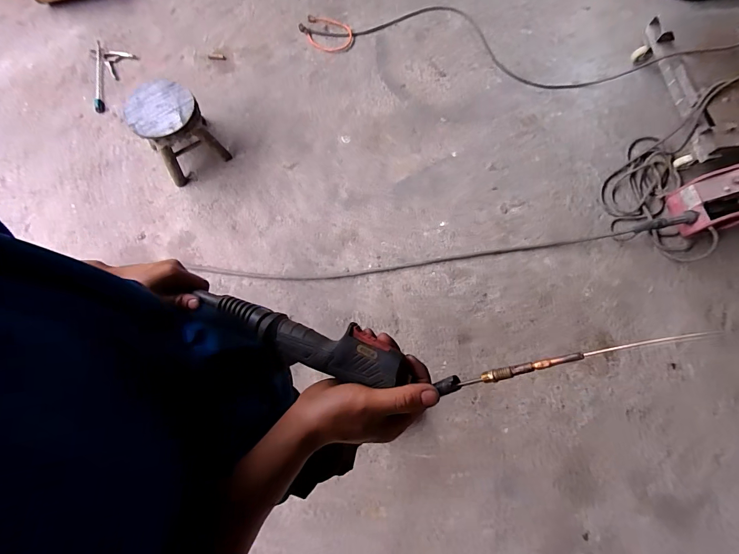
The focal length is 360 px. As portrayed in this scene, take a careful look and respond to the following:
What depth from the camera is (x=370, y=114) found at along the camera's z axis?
1817 mm

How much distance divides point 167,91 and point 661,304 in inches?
87.83

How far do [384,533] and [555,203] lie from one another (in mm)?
1549

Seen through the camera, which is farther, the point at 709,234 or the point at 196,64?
the point at 196,64

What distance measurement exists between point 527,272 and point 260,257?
116.5cm

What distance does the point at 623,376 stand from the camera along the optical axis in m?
1.46

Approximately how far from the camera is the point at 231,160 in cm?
163.5

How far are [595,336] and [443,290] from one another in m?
0.65

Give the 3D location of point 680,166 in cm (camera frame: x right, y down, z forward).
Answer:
(145.5, -51.5, 168.0)

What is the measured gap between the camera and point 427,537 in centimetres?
129.5

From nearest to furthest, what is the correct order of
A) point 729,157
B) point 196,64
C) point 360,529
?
1. point 360,529
2. point 729,157
3. point 196,64

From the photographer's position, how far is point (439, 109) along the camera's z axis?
6.019ft

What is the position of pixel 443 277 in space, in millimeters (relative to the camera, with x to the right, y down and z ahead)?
(313, 3, 1531)

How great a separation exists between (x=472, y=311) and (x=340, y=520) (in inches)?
36.87

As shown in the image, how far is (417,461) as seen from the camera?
136.1 centimetres

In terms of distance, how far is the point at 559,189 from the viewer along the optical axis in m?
1.70

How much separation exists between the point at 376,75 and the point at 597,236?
134.5 cm

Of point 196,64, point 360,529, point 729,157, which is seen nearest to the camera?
point 360,529

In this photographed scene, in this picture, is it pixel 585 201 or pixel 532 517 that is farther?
pixel 585 201

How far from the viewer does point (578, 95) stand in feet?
6.16

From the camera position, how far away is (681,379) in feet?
4.84

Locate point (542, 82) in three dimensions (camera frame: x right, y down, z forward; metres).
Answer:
(0.925, -1.044, 1.929)

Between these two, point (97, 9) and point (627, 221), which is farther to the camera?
point (97, 9)
